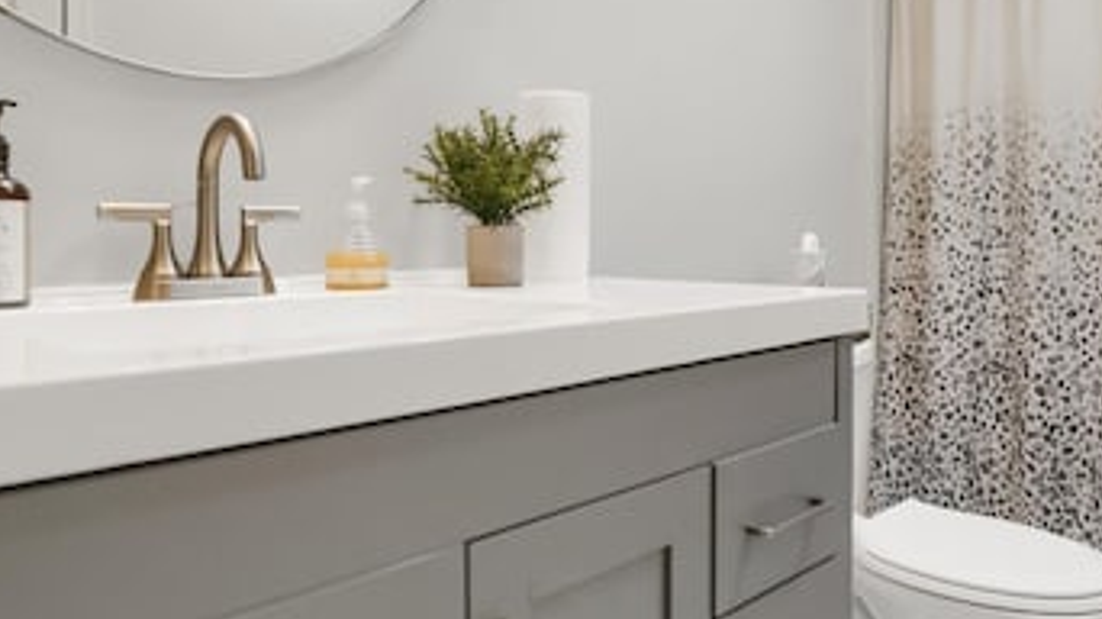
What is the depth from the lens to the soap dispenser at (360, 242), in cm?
117.5
